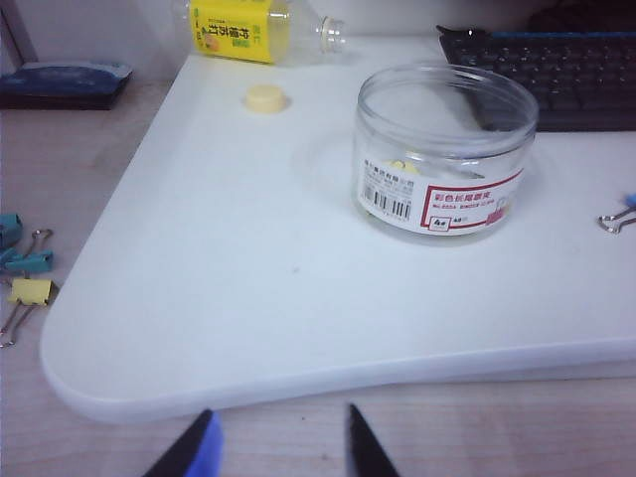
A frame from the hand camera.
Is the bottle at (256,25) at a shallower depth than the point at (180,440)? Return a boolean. false
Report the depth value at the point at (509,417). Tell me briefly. About 22.0 cm from the camera.
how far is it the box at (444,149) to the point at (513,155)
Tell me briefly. Approximately 3.9 cm.
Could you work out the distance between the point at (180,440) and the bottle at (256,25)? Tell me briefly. Estimated: 41.6 cm.
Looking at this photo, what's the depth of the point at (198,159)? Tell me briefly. 32.0 cm, roughly.
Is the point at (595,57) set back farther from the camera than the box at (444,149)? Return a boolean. true
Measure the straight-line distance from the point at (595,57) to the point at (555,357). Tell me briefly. I'd say 30.8 cm.
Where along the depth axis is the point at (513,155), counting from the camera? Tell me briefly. Looks like 22.7 cm.
